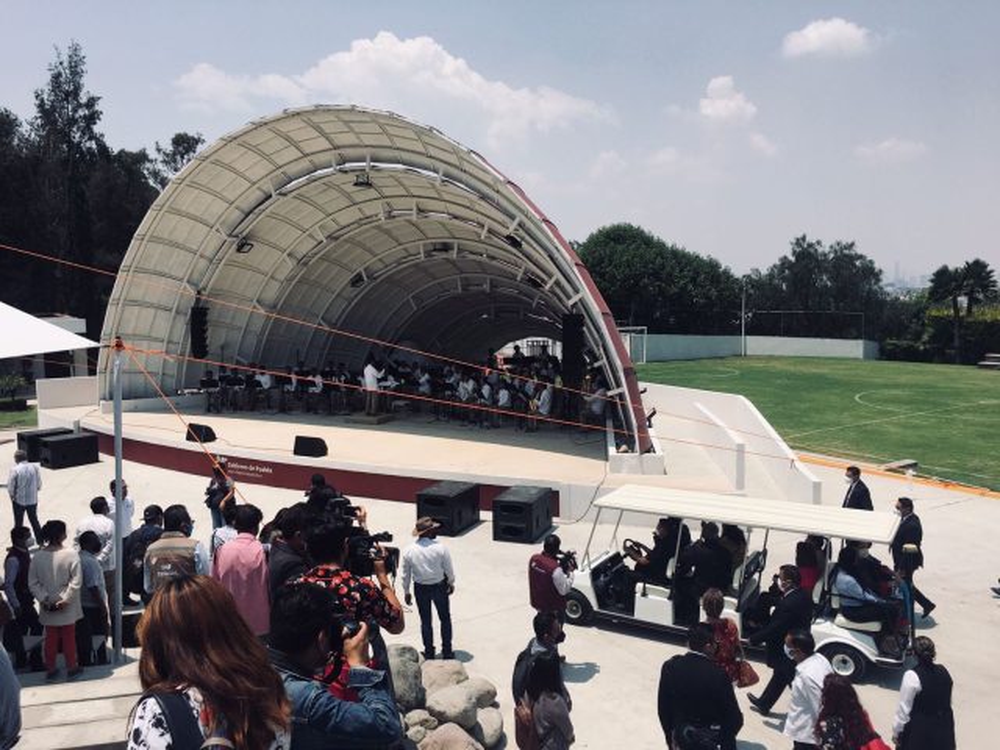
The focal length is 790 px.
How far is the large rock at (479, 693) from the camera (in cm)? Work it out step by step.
Edges: (471, 677), (492, 705)
Real size ~ 32.5 cm
Apparent size = sqrt((492 - 471)**2 + (705 - 677)**2) = 35 px
Depth = focal length * real size / apparent size = 790 * 32.5 / 35 = 733.6 cm
